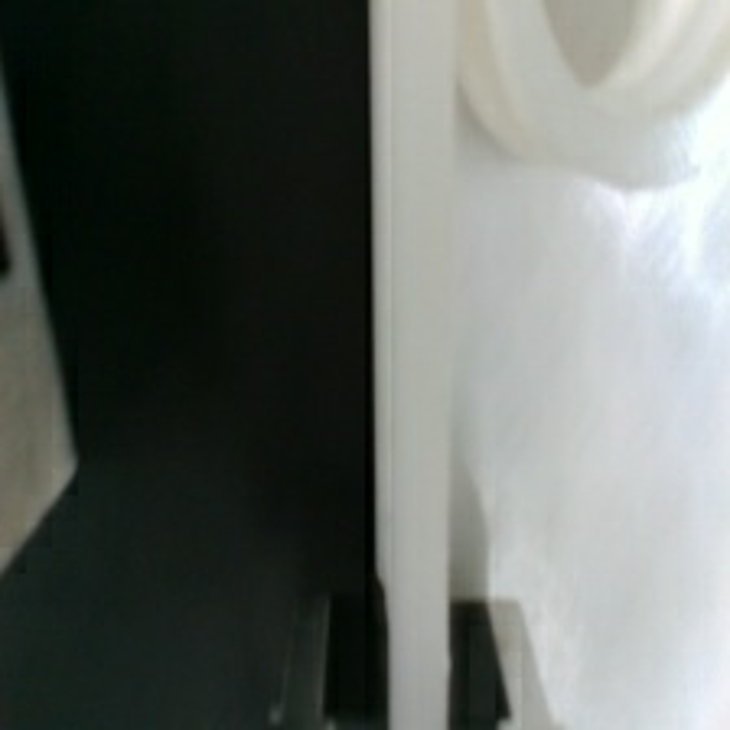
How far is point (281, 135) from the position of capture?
8.5 centimetres

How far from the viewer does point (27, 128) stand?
8.2cm

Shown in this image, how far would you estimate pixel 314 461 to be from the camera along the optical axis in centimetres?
9.3

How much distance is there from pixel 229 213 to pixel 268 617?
1.66 inches

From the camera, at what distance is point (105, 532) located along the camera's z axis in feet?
0.300

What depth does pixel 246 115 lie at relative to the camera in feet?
0.277

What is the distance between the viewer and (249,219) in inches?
3.41

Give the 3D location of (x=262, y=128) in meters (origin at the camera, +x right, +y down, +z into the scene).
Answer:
(-0.018, -0.021, 0.085)

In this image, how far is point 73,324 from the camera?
0.283 ft

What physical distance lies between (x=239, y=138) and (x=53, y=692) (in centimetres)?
6.6

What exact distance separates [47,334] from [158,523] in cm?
2.5

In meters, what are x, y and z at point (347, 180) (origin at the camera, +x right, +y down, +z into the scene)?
(-0.004, -0.017, 0.087)

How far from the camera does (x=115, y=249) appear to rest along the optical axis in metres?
0.086

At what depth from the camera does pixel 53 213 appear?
0.275 feet

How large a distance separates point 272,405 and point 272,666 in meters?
0.029

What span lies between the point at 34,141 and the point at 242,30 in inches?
1.36

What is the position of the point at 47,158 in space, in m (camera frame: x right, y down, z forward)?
(-0.052, -0.018, 0.083)

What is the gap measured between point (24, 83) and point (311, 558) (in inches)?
2.53
